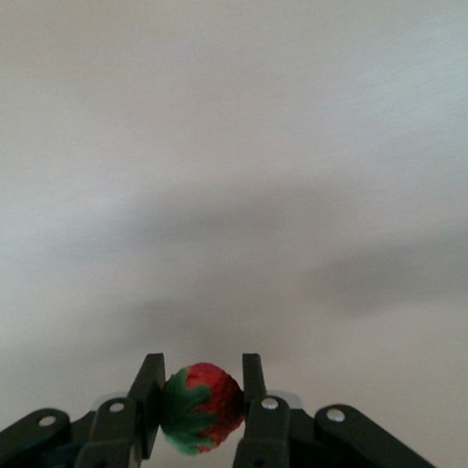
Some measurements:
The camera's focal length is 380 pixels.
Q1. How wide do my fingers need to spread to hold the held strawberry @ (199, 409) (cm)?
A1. 3.1

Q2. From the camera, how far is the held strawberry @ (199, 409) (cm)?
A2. 13.1

